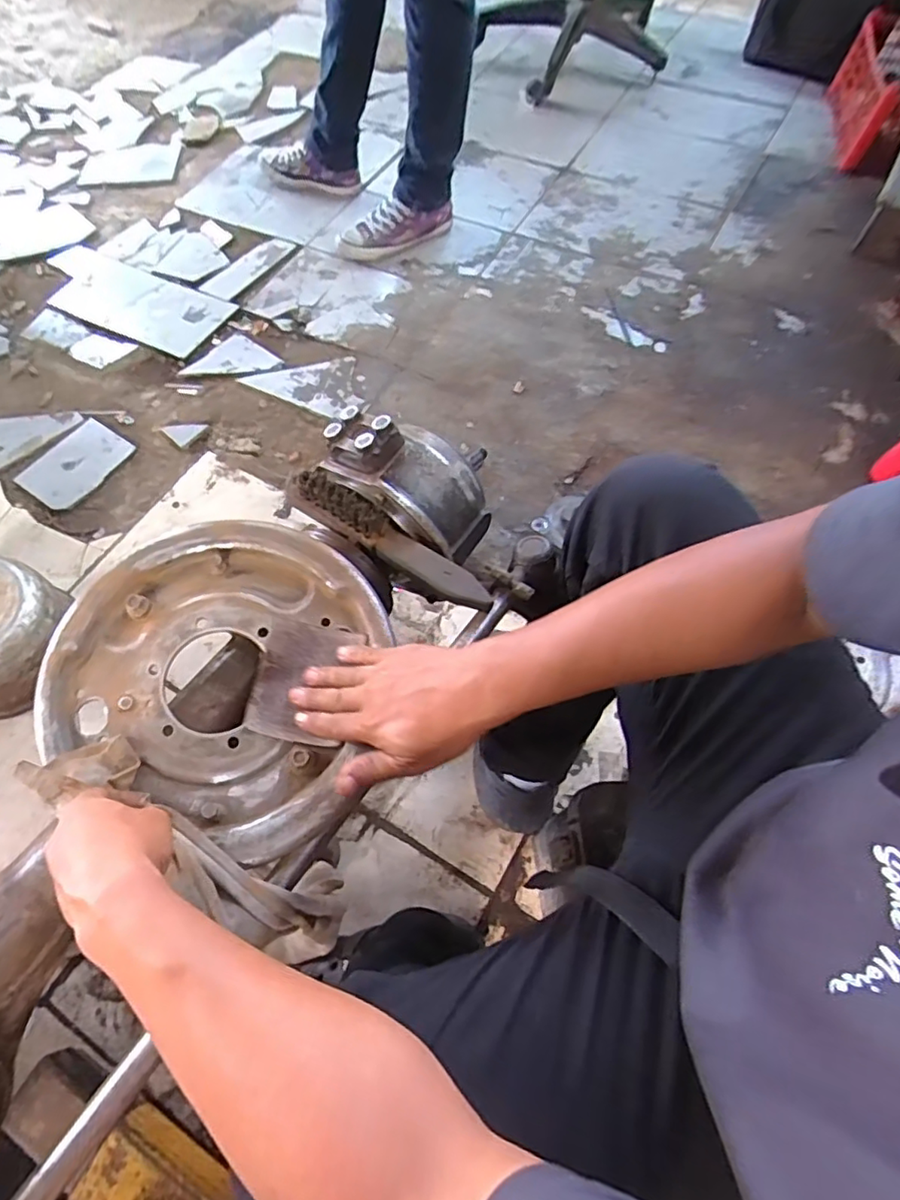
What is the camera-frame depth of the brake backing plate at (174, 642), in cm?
50.2
